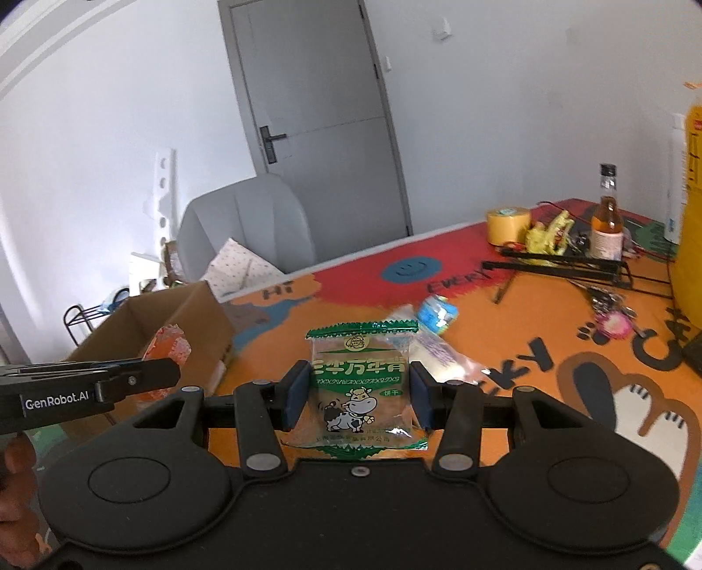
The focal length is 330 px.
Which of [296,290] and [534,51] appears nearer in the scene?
[296,290]

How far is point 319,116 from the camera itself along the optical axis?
171.4 cm

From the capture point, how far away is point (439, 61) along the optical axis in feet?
3.564

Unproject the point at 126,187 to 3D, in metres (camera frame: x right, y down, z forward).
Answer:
(-1.415, -0.623, 1.532)

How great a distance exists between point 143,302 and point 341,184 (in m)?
1.691

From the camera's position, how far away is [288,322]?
1.412 feet

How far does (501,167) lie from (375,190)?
106.7 centimetres

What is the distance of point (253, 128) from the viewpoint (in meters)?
1.642

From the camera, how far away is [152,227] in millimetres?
1674

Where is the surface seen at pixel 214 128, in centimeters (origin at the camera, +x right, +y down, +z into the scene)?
(-83.8, -92.6, 158.1)

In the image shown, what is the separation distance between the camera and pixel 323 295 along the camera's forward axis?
481 mm

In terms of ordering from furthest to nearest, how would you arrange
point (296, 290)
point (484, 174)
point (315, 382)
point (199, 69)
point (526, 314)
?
point (199, 69)
point (484, 174)
point (296, 290)
point (526, 314)
point (315, 382)

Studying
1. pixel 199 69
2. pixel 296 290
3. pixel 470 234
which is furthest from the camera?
pixel 199 69

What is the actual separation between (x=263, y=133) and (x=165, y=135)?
23.61 inches

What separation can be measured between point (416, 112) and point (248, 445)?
5.654 feet

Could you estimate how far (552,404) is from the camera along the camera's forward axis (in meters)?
0.075

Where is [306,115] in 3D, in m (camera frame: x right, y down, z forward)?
(-0.314, -1.013, 1.693)

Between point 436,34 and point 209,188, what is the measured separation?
1448 millimetres

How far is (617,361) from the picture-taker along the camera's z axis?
231mm

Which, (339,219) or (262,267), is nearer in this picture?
(262,267)

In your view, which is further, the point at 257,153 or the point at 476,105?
the point at 257,153

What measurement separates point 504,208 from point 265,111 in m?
1.622

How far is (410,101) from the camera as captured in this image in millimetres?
1486
